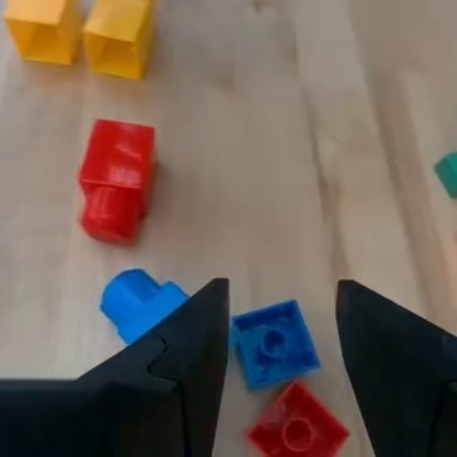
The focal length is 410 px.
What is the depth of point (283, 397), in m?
0.178
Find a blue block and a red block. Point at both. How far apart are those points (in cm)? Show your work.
Blue block: at (273, 343), depth: about 18.7 cm
Red block: at (296, 425), depth: about 17.3 cm
Difference in the image plane: about 3.3 cm
Depth difference = 18.7 - 17.3 = 1.4 cm
Distance = sqrt(difference in the image plane^2 + depth difference^2) = sqrt(3.3^2 + 1.4^2) = 3.6 cm
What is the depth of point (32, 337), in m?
0.191
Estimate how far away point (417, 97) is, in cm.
29.0
